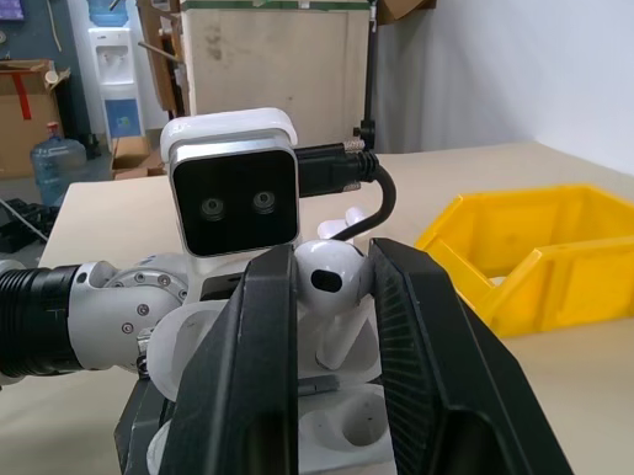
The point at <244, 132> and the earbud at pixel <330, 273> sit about 8 cm from each other.
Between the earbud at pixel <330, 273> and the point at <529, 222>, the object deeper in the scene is the point at <529, 222>.
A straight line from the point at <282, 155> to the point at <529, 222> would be 38 cm long.
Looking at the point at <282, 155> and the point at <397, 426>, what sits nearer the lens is the point at <397, 426>.
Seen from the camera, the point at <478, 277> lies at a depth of 38 cm.
